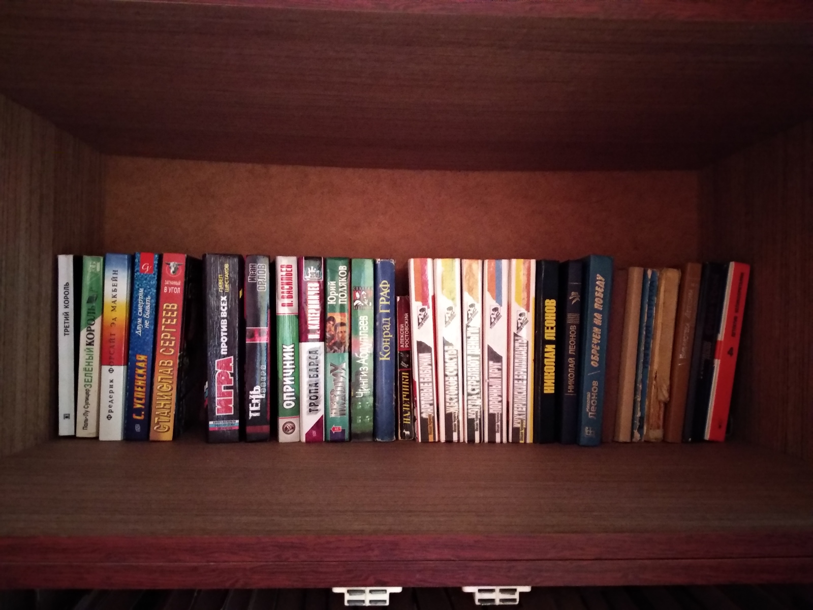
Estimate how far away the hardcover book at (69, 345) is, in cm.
76.7
